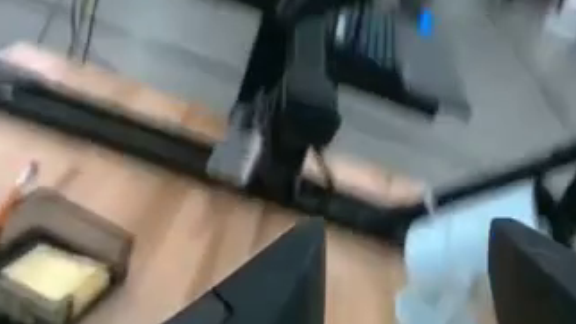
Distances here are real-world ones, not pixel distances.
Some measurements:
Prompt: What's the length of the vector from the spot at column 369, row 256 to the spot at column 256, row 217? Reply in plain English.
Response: The segment joining the spot at column 369, row 256 and the spot at column 256, row 217 has a length of 5 inches.

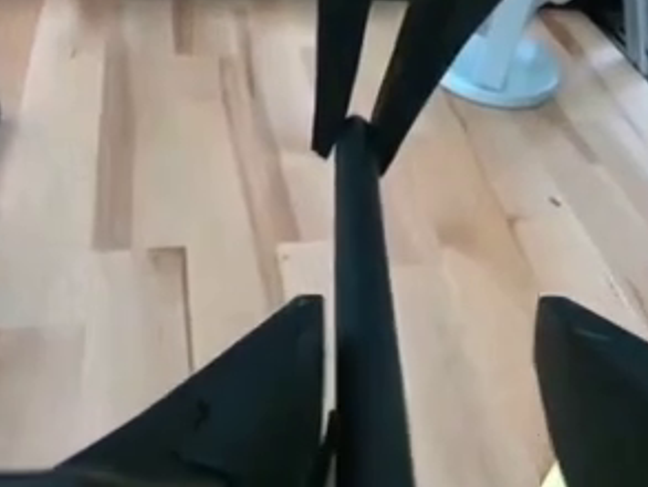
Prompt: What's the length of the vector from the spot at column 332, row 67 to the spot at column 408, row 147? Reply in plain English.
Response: The segment joining the spot at column 332, row 67 and the spot at column 408, row 147 has a length of 11 inches.

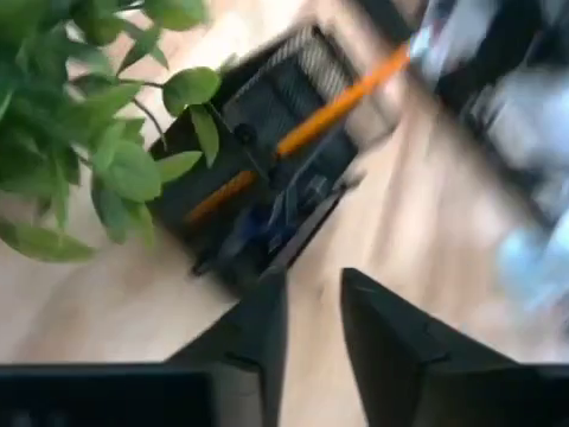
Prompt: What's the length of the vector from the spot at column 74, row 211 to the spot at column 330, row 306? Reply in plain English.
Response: The segment joining the spot at column 74, row 211 and the spot at column 330, row 306 has a length of 7 inches.

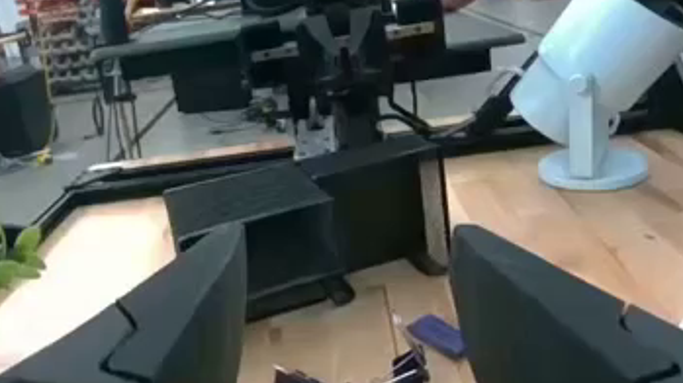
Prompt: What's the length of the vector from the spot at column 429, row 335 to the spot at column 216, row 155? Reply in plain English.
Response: The segment joining the spot at column 429, row 335 and the spot at column 216, row 155 has a length of 14 inches.

